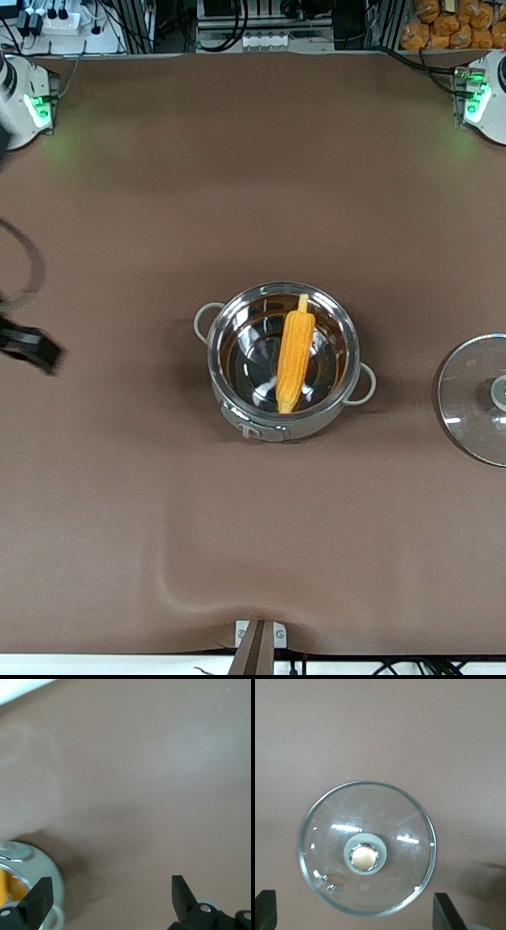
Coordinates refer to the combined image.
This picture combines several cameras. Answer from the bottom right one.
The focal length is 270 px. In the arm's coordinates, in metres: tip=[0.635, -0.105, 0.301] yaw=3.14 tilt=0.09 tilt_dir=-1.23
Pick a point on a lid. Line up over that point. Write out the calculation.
Lid: pixel (390, 879)
Spot straight below the gripper: (370, 846)
Gap right in the image: about 0.032 m
Gap up in the image: about -0.069 m
Image right, in the arm's axes = (cos(yaw), sin(yaw)) = (cos(3.14), sin(3.14)) = (-1.000, 0.002)
Image up, in the arm's axes = (-sin(yaw), cos(yaw)) = (-0.002, -1.000)
Move = gap right * image right + gap up * image up = 0.032 * (-1.000, 0.002) + (-0.069) * (-0.002, -1.000) = (-0.032, 0.069) m
Target = tip + move = (0.635, -0.105) + (-0.032, 0.069) = (0.603, -0.036) m
Length of the move = sqrt((-0.032)^2 + 0.069^2) = 0.076 m
Lined up before moving (within 0.02 m)? 0.076 >= 0.02, so no
